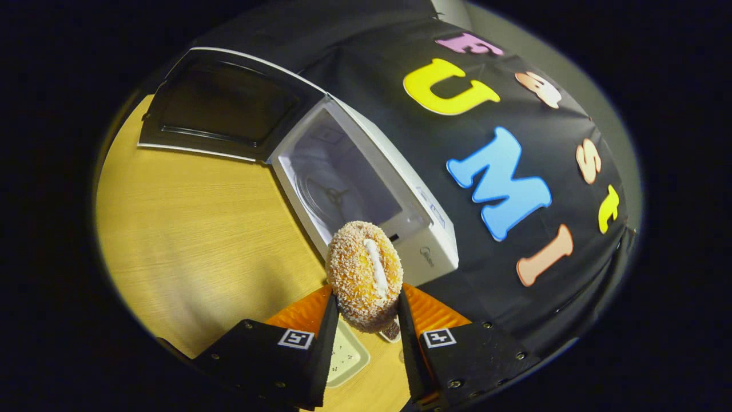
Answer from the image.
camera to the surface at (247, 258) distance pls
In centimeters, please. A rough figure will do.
24

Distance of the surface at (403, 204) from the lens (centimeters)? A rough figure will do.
24

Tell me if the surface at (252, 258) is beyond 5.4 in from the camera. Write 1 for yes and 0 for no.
1

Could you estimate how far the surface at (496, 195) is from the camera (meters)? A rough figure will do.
0.47

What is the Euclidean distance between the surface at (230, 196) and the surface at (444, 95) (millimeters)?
685

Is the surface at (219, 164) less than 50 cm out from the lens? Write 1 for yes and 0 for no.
1

